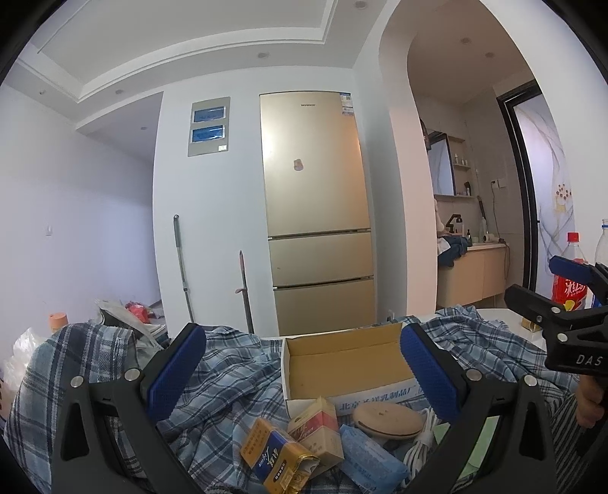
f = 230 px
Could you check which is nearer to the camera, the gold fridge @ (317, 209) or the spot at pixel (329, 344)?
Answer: Looks like the spot at pixel (329, 344).
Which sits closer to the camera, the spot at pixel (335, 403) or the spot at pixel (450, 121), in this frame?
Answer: The spot at pixel (335, 403) is closer.
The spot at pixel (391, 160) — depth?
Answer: It's about 1.32 metres away.
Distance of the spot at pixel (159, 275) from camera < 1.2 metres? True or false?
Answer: false
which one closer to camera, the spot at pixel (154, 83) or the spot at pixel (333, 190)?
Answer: The spot at pixel (333, 190) sits closer.
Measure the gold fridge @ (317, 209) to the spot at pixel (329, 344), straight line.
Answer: ~0.82 metres
